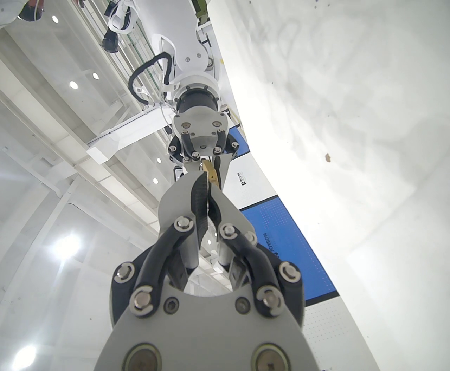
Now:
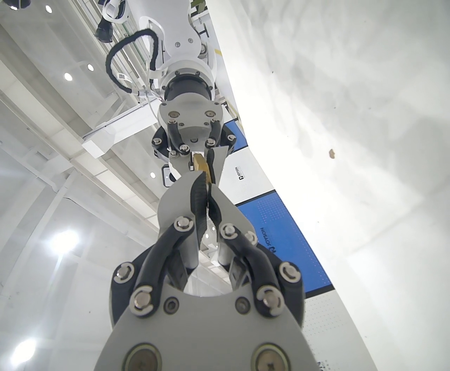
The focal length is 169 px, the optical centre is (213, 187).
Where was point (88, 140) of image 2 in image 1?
[93, 146]
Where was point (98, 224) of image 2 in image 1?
[100, 230]
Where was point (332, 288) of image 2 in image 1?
[337, 295]
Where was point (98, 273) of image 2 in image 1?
[100, 279]
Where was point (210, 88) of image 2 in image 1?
[216, 99]
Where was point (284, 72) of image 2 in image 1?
[282, 83]
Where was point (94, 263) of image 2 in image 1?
[96, 269]
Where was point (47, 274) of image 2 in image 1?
[49, 279]
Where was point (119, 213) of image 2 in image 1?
[122, 219]
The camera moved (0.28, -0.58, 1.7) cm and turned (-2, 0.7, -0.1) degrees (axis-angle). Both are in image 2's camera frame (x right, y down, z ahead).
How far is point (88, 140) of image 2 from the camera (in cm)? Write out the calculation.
Same point in image 1: (93, 146)
Lens distortion: small
Without the rotation = (93, 146) rotated by (2, -0.7, 0.1) degrees = (89, 139)
Disparity in x = 89 - 88 = 1 px, too small to triangulate
Estimated depth ≈ 366.0 cm
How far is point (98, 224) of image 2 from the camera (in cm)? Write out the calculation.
Same point in image 1: (100, 230)
Lens distortion: small
Without the rotation = (100, 230) rotated by (2, -0.7, 0.1) degrees = (98, 224)
Disparity in x = 98 - 98 = 0 px, too small to triangulate
Estimated depth ≈ 410.1 cm
